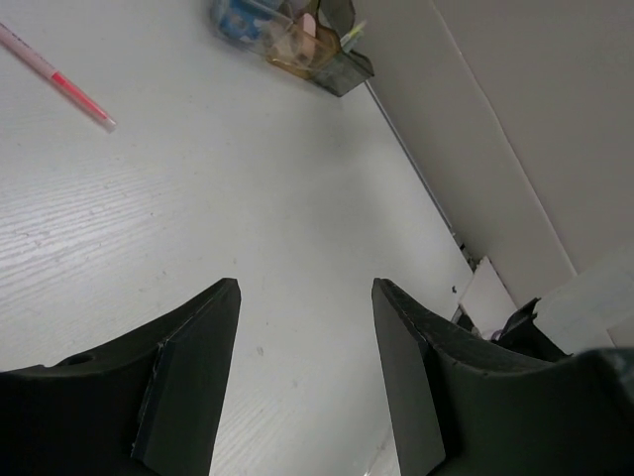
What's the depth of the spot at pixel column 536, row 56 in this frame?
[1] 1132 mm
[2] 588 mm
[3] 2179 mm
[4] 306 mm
2
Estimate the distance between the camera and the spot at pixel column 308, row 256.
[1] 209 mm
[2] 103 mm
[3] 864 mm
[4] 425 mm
4
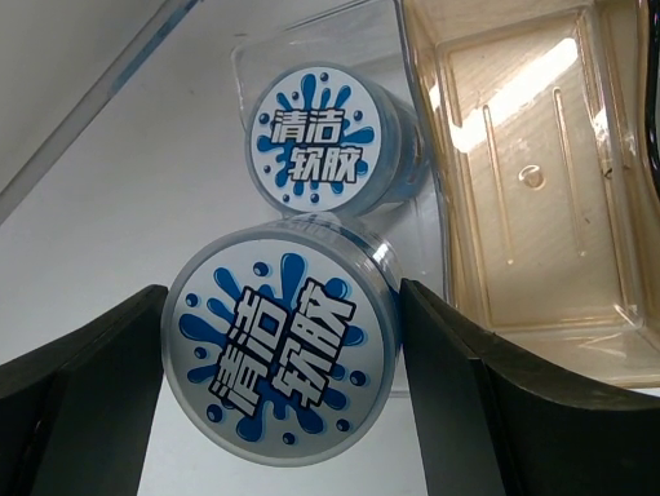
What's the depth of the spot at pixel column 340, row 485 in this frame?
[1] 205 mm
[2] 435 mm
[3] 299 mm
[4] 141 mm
3
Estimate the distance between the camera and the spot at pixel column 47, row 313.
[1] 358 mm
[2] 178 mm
1
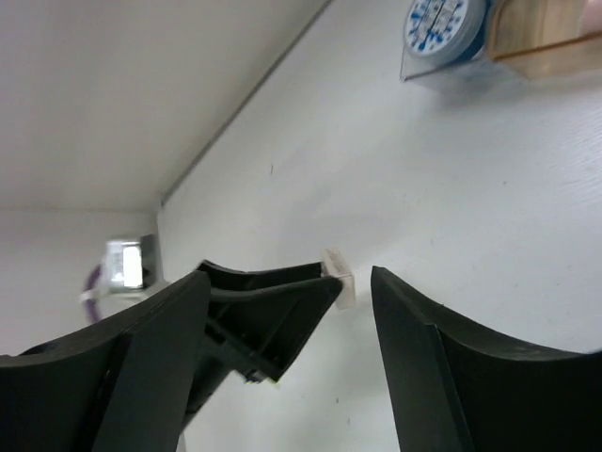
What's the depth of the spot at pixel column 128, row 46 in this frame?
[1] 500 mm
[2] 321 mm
1
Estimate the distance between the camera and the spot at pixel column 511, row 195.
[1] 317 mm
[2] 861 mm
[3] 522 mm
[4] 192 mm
1
